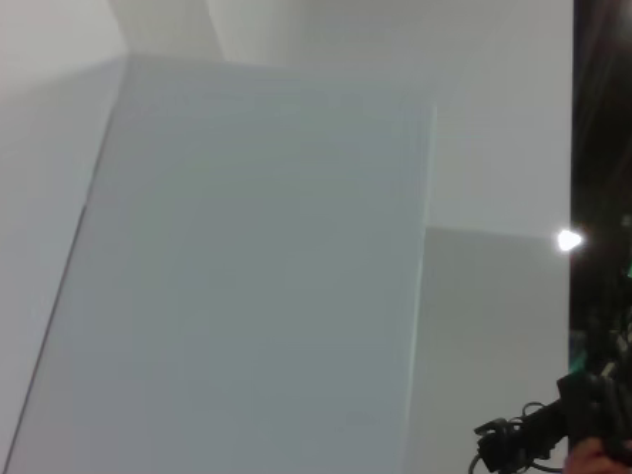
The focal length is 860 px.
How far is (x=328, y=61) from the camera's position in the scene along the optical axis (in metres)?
2.33

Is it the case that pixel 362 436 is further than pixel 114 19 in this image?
No

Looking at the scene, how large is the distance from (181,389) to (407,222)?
32.3cm

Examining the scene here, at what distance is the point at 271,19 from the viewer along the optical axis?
2.09 meters

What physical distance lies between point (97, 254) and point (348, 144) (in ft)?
1.06

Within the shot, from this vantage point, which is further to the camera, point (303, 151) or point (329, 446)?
point (303, 151)

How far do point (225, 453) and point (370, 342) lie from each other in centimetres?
19.6

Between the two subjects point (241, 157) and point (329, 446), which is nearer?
point (329, 446)

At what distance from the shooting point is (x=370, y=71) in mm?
2325

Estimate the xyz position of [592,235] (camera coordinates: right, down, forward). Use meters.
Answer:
(1.584, -0.006, 5.048)

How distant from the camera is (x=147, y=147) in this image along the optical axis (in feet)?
3.36

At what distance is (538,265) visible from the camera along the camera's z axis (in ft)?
6.85

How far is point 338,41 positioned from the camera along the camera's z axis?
236.1cm

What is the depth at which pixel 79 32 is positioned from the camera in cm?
93.2

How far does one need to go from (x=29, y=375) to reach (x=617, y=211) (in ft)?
14.80

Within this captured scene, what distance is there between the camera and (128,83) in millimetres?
1063

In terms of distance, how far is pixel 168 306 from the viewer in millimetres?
932

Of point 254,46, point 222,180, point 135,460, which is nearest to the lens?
point 135,460

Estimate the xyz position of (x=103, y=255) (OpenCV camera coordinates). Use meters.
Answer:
(-0.235, 0.020, 0.954)

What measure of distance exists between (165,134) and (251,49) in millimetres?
920

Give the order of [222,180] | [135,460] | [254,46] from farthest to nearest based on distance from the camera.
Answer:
[254,46], [222,180], [135,460]

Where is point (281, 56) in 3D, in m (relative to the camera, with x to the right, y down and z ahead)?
(-0.091, -0.468, 2.267)

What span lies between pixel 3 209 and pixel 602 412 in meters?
0.68
